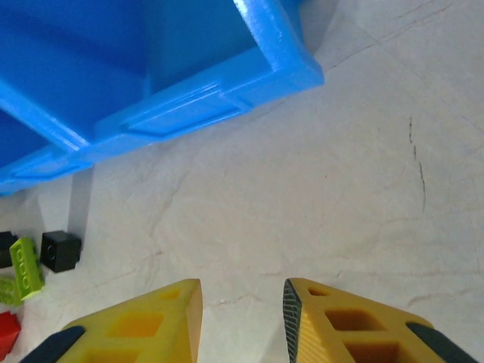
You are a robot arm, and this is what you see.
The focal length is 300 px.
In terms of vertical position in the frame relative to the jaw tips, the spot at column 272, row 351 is further down.
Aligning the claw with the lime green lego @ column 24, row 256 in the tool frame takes 24.2 centimeters left and 14.7 centimeters down.
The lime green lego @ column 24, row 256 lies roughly 34.0 centimeters from the fingertips.
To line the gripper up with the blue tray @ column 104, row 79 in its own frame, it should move 9.5 centimeters left and 4.6 centimeters up.
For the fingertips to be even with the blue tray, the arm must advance 14.7 centimeters.
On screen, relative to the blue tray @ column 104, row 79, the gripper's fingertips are lower.
